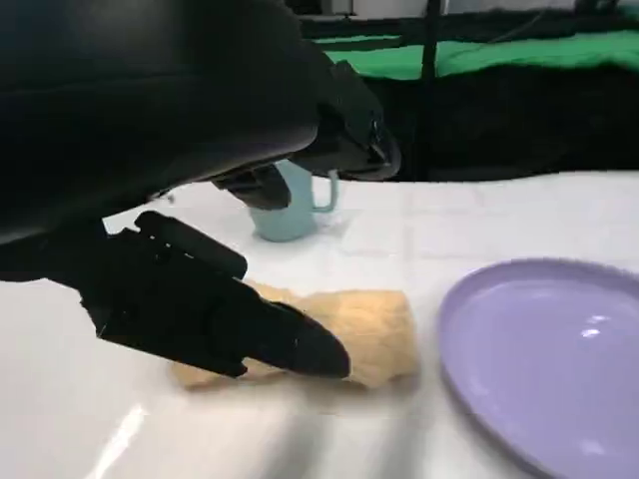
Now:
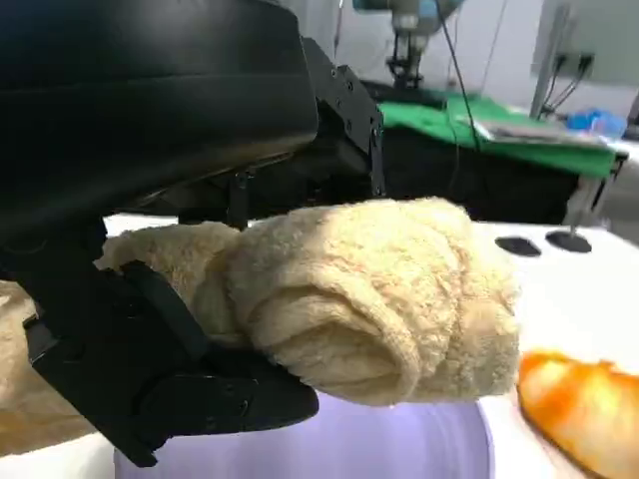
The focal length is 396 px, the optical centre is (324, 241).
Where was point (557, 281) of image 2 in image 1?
out of view
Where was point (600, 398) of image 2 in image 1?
out of view
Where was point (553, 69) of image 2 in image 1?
out of view
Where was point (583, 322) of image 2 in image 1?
out of view
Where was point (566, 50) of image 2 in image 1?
out of view
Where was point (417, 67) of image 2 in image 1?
out of view
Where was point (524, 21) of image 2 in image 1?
out of view
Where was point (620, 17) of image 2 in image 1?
out of view
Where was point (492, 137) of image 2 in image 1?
out of view
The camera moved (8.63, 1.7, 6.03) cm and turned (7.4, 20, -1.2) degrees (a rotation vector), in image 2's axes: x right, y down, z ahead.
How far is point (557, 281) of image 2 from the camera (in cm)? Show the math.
Match in image 1: out of view, so can't triangulate
Estimated depth: about 43.4 cm
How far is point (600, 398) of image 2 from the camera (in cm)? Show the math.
Match in image 1: out of view, so can't triangulate
Estimated depth: about 22.7 cm
